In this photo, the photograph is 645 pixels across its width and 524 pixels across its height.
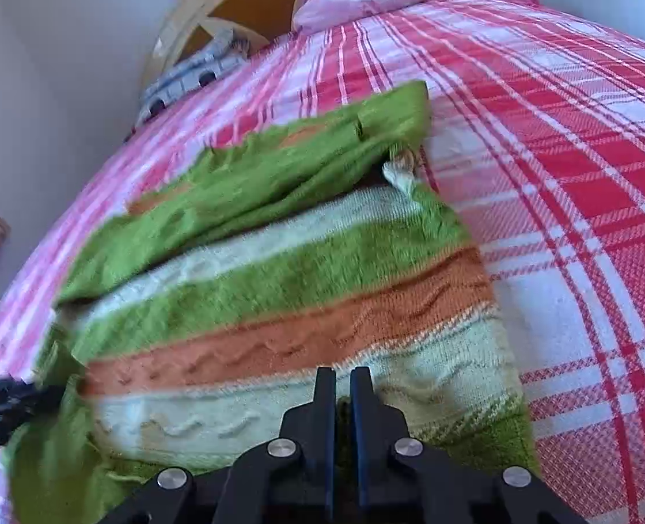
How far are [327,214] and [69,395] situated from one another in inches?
8.52

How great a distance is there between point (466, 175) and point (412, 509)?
0.185 metres

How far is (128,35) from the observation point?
4.678ft

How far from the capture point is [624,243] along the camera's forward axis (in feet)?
0.385

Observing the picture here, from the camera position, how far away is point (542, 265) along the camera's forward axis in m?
0.132

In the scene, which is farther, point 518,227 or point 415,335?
point 518,227

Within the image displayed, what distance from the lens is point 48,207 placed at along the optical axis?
4.738 ft

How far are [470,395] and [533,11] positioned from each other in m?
0.792

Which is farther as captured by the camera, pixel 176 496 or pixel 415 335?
pixel 415 335

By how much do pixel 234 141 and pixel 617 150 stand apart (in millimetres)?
432

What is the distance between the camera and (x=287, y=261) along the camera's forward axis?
0.630 ft

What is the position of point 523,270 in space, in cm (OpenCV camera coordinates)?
(8.5, 0.3, 13.4)

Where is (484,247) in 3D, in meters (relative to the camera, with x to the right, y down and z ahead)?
(0.074, -0.007, 0.153)

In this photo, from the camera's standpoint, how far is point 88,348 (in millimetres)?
239

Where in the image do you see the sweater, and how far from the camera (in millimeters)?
[276, 303], 172 millimeters

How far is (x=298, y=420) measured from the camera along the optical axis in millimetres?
94

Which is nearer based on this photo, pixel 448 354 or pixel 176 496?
pixel 176 496

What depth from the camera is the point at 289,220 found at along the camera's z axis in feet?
0.737
